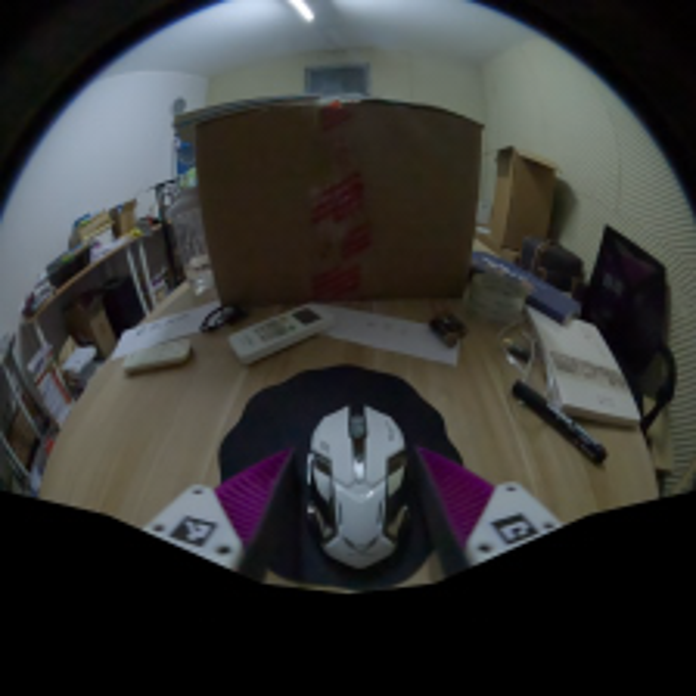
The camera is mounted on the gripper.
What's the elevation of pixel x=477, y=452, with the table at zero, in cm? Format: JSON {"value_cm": 0.0}
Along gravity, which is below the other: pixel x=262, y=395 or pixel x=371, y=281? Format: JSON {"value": "pixel x=262, y=395"}
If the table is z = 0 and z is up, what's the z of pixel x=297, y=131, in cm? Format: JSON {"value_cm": 26.6}
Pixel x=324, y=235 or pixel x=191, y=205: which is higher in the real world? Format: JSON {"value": "pixel x=191, y=205"}
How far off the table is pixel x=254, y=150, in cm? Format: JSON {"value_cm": 24.7}
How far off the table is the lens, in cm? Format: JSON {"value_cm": 19.7}
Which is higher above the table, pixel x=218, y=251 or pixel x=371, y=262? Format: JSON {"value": "pixel x=218, y=251"}
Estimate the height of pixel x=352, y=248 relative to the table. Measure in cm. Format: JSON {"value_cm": 8.8}
